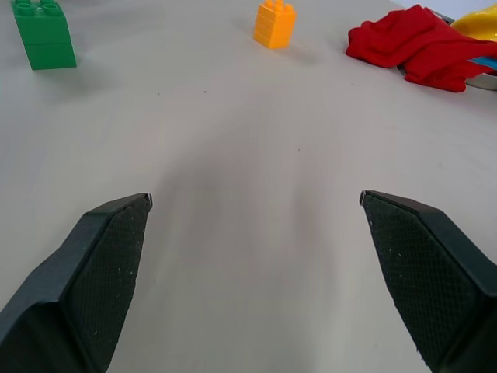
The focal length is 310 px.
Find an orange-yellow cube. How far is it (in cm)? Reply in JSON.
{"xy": [275, 21], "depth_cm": 32.5}
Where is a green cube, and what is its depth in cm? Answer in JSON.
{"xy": [49, 56], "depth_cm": 22.1}
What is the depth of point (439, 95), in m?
0.344
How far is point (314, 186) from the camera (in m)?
0.192
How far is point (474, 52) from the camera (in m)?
0.329
